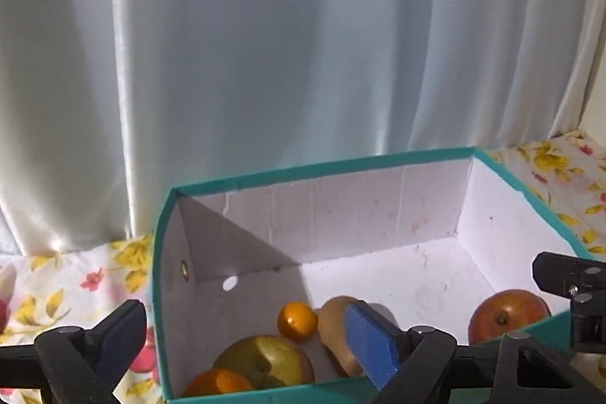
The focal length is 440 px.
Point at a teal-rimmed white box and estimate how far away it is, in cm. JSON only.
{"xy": [359, 167], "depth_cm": 36.7}
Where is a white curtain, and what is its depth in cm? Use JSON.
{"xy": [185, 23], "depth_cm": 36.3}
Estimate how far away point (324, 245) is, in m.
0.407
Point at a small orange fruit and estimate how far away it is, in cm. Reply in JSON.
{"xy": [296, 318], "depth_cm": 32.7}
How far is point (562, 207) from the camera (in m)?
0.432
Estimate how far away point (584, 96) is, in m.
0.563
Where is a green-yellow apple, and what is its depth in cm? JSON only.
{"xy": [269, 357], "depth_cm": 26.6}
